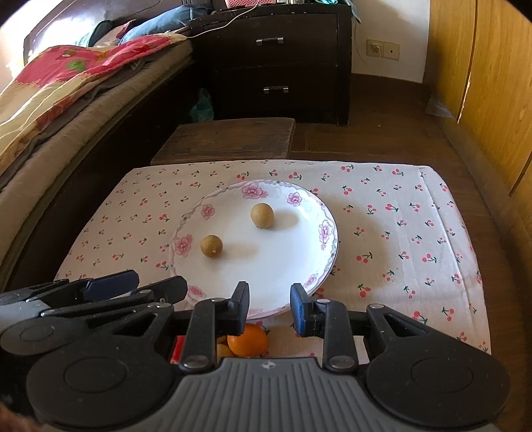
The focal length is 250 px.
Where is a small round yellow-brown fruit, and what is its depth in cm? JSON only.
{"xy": [261, 212], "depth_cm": 29.0}
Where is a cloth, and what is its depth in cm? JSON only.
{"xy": [407, 254], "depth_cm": 25.6}
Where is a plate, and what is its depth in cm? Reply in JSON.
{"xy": [298, 249], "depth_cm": 27.6}
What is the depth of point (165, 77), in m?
0.613
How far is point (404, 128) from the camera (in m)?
0.884
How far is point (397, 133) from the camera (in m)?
0.863
